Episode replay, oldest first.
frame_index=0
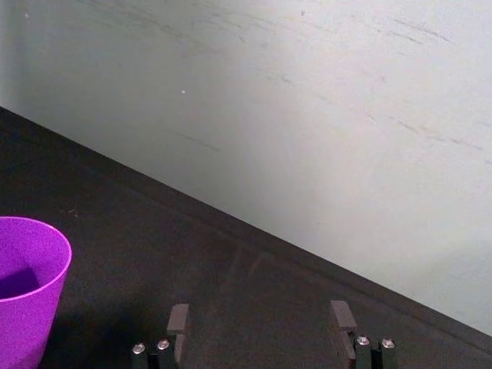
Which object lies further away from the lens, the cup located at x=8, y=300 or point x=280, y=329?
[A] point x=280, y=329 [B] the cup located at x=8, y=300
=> [A] point x=280, y=329
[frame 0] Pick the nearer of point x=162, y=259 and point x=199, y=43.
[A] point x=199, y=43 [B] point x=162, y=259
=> [B] point x=162, y=259
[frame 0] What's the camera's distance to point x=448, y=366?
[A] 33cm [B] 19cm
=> [A] 33cm
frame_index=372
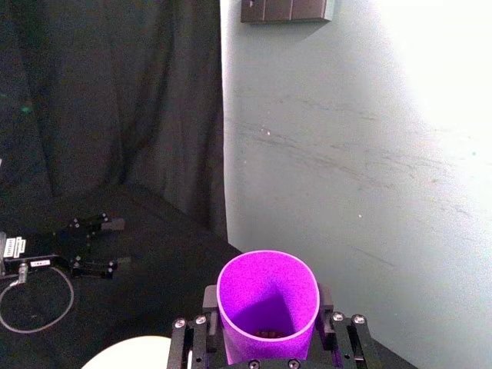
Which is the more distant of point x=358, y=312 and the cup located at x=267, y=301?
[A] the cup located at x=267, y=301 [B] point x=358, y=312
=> [B] point x=358, y=312
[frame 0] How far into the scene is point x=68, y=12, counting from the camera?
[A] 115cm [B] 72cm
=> [B] 72cm
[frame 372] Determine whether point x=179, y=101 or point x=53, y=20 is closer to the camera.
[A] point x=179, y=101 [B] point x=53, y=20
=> [B] point x=53, y=20
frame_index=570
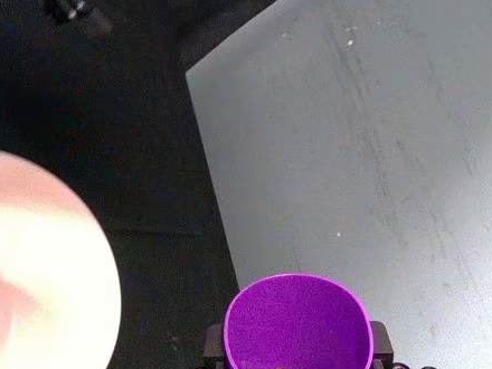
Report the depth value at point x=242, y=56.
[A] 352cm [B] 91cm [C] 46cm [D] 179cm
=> [B] 91cm
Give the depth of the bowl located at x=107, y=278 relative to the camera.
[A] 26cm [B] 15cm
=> [A] 26cm
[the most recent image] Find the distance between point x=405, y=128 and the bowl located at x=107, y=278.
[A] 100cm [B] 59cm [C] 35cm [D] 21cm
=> [B] 59cm
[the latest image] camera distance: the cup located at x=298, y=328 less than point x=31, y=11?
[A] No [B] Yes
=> [B] Yes
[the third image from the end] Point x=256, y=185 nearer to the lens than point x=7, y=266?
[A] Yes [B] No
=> [B] No
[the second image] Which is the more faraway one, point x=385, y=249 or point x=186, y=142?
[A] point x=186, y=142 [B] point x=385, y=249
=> [A] point x=186, y=142
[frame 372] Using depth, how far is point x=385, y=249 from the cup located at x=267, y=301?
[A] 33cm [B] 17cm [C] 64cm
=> [C] 64cm
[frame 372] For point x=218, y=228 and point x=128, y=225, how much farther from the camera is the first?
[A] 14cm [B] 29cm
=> [B] 29cm
